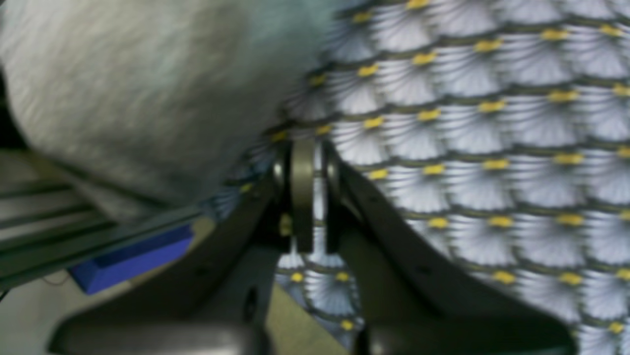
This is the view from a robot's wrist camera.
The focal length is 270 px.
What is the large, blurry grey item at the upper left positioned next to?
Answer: It is next to the patterned surface, partly covering it from view.
Let me check the distance from the surface at [521, 78] to the point at [130, 259]. Answer in centimetres.
Answer: Approx. 35.9cm
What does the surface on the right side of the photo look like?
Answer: It is a dark surface with a repeating pattern of pale, fan-like shapes.
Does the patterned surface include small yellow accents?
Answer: Yes, it does.
